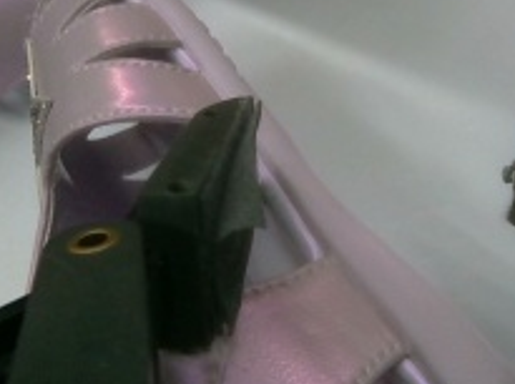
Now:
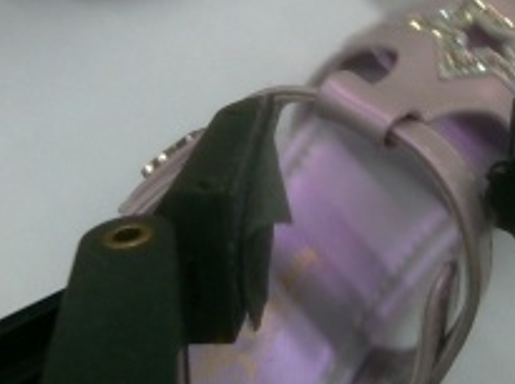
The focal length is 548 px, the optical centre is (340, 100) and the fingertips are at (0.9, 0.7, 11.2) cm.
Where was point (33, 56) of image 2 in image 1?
[0, 180]
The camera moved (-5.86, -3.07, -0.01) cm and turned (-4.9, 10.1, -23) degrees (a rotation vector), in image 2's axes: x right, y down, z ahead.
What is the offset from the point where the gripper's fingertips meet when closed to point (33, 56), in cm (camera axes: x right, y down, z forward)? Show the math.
Match in image 1: (0, 180)
Lens distortion: small
Corrected for the turn = (0, 180) rotated by (4.9, -10.1, 23) degrees = (-146, -38)
Parallax in x = -146 - 33 = -179 px
Pixels from centre = -146 - 340 = -486 px
Depth = (focal length * move right - pixels from centre * move ahead) / parallax = (548 * (-5.86) - (-486) * (-0.01)) / (-179) = (-3211.28 - 4.86) / (-179) = -3216.14 / (-179) = 18.0 cm
Right of the camera = (x - centre x) * depth / focal length = (33 - 340) * 18.0 / 548 = -10.1 cm
Down from the camera = (y - centre y) * depth / focal length = (56 - 100) * 18.0 / 548 = -1.4 cm
Offset = (right, down, depth) - fingertips = (-10.1, -1.4, 18.0) - (0.9, 0.7, 11.2) = (-11.0, -2.1, 6.8) cm
Is that point where the fingertips would close? no
